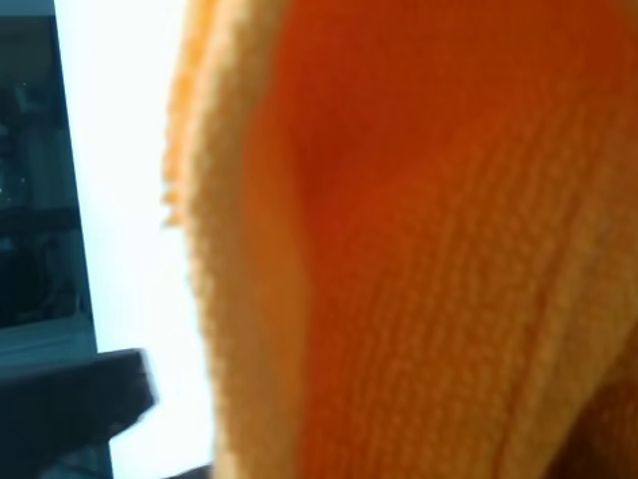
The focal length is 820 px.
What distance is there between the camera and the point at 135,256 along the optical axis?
0.417m

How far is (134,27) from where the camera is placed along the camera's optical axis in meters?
0.358

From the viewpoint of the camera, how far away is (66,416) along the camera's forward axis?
0.165 meters

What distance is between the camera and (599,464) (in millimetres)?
83

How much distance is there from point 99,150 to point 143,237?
7.7 cm

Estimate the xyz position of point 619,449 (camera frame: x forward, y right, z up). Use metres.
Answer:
(0.081, 0.030, -0.021)

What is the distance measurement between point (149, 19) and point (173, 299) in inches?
4.72

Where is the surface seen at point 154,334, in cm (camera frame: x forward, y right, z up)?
(40.8, -8.1, -4.7)

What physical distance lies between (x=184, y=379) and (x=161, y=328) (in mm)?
33

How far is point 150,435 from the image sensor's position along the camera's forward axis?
0.450m

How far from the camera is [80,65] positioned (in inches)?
17.89

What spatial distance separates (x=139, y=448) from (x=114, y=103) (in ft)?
0.659

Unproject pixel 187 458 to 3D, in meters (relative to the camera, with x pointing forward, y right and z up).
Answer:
(0.393, -0.063, -0.105)

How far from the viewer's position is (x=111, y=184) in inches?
17.16

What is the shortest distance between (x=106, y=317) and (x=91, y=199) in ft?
0.239

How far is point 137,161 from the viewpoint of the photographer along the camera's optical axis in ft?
1.273

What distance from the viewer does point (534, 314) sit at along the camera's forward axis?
7.5cm

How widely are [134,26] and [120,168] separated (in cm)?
8.1
